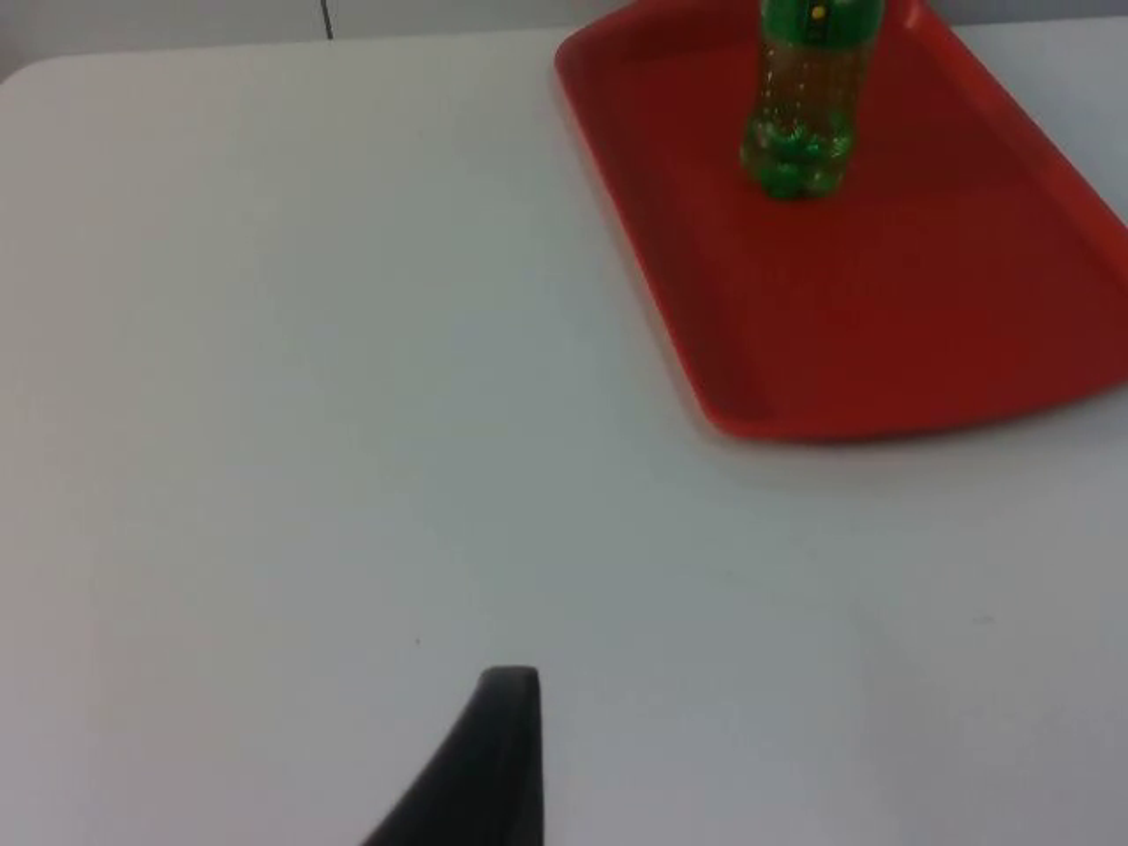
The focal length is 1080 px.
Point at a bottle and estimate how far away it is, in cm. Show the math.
Location: (816, 43)
Edges: (760, 90), (858, 102)
Size in pixels = sqrt((858 - 760)^2 + (102 - 90)^2) = 99 px
Real size ≈ 5.1 cm
Depth = focal length * real size / size in pixels = 1080 * 5.1 / 99 = 55.6 cm
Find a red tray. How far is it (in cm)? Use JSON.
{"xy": [945, 295], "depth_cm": 56.4}
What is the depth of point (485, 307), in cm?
56.4
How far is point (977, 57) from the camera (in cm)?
71.0
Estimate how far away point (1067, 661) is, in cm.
43.2
